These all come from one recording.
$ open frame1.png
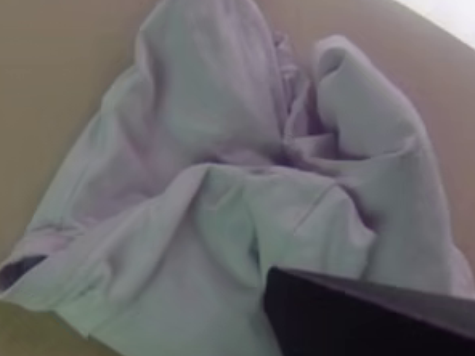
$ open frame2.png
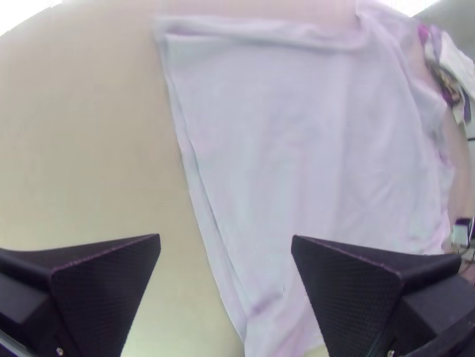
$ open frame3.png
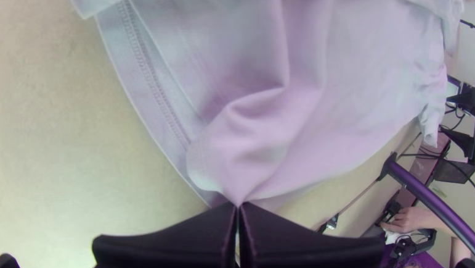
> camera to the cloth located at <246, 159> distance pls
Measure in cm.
13.4
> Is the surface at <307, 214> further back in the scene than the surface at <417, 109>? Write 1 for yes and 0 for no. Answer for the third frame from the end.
0
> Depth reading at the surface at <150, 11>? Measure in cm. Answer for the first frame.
44.2
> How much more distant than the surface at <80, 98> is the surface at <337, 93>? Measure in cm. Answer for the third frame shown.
7.9
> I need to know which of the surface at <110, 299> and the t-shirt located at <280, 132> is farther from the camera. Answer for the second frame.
t-shirt located at <280, 132>
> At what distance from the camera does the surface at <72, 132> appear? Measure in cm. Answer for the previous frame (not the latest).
19.9
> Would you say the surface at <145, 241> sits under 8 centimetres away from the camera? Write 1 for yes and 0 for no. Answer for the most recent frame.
1
